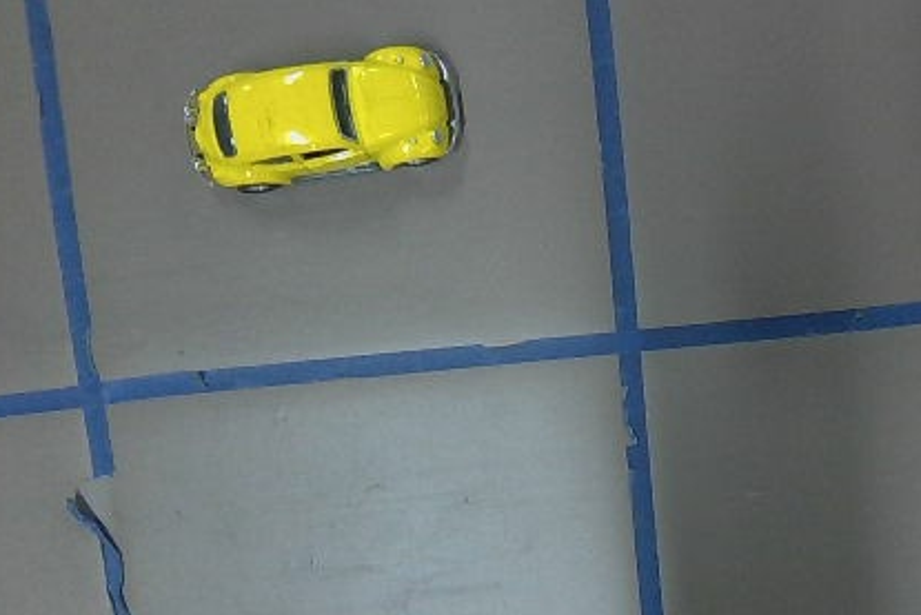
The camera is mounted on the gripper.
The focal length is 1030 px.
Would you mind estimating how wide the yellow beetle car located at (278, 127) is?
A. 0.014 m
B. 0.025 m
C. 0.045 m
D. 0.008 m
C
